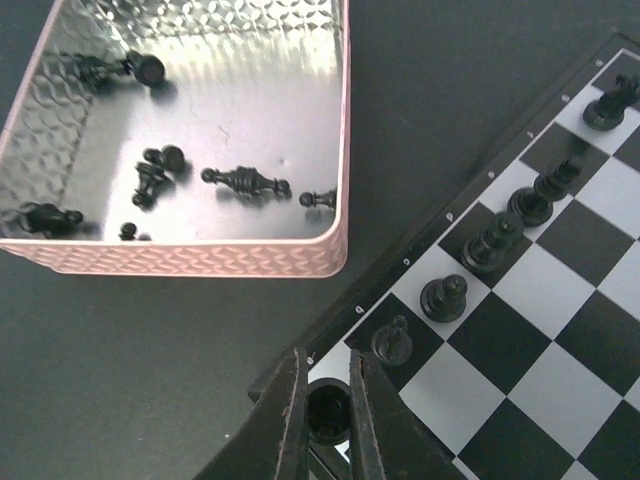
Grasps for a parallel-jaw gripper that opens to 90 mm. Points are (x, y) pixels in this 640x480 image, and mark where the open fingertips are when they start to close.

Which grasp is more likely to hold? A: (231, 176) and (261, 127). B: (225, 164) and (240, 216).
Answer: B

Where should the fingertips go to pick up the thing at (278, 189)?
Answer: [[244, 216], [252, 161]]

